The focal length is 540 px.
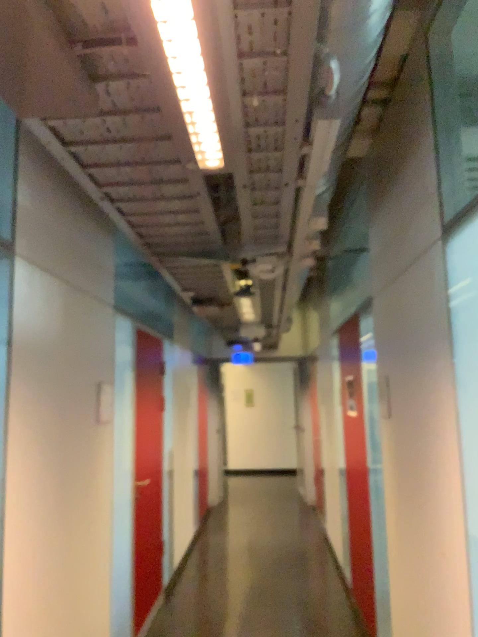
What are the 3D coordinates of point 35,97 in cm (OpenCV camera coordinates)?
(-42, -44, 111)

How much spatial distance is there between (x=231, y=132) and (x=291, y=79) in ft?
0.83

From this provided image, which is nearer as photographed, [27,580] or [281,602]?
[27,580]

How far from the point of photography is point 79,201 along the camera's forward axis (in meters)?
2.60

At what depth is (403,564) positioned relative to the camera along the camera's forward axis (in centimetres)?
251

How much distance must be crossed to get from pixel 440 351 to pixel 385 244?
0.93m

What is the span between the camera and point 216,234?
2.40 meters

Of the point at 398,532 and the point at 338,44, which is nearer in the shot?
the point at 338,44

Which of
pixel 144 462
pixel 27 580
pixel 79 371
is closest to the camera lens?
pixel 27 580

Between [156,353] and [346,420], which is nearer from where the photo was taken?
[346,420]

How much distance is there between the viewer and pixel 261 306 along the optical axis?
4.09 m

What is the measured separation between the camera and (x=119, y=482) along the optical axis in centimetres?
321

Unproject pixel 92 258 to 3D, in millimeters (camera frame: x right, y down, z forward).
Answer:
(-752, -273, 2773)

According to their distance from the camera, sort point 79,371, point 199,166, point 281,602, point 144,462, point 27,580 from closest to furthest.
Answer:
point 199,166 < point 27,580 < point 79,371 < point 144,462 < point 281,602

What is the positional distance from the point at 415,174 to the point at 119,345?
78.6 inches

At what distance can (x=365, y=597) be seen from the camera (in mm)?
3613

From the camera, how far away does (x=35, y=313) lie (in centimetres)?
204

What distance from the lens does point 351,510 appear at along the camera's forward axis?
383 centimetres

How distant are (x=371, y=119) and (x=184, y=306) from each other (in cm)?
196

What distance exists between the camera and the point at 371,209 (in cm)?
300

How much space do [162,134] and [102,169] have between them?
33cm

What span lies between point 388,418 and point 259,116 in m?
1.82

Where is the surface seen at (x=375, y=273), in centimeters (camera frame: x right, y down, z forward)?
(75, -21, 293)
